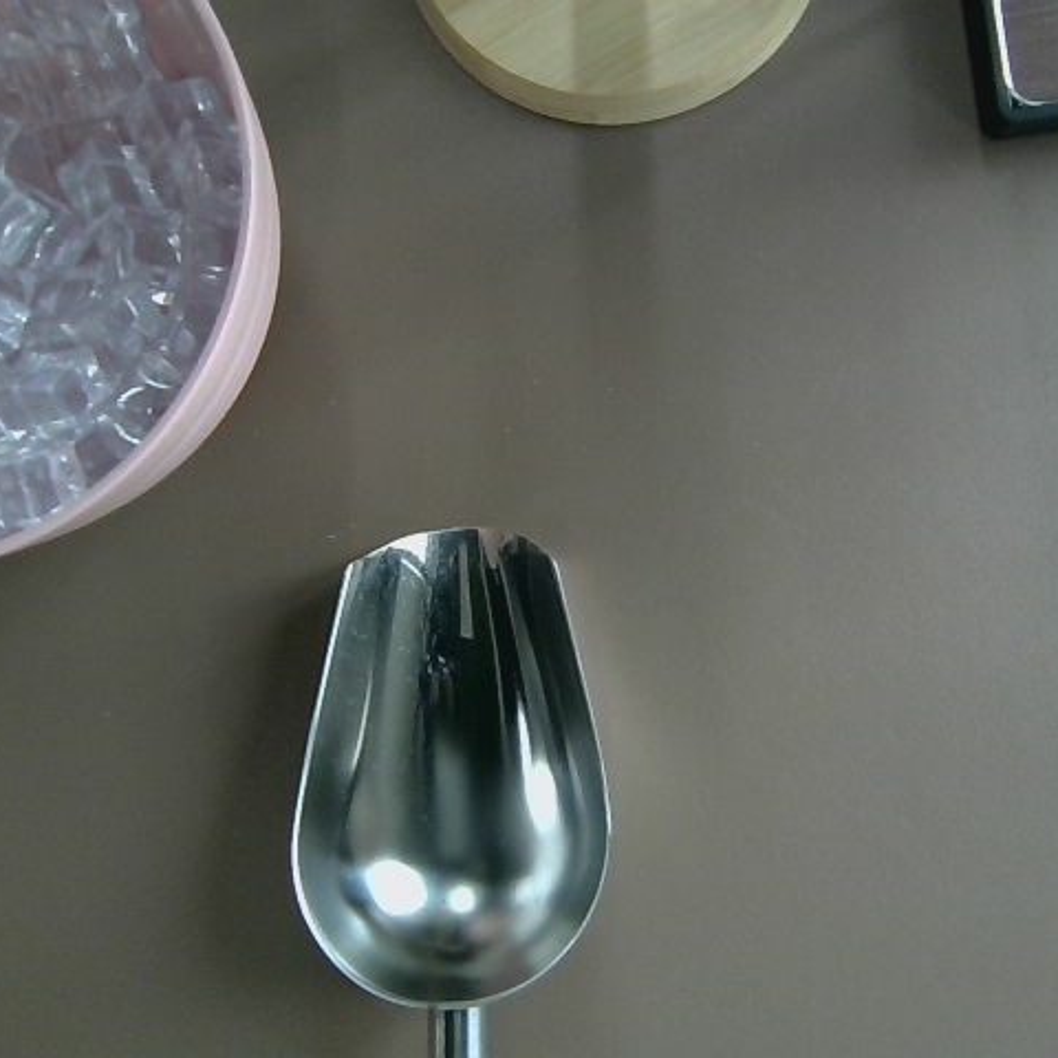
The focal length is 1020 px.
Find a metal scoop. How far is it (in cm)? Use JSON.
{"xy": [452, 825], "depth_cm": 33.1}
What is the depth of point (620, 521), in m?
0.357
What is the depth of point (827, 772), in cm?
35.2
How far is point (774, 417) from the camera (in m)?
0.357
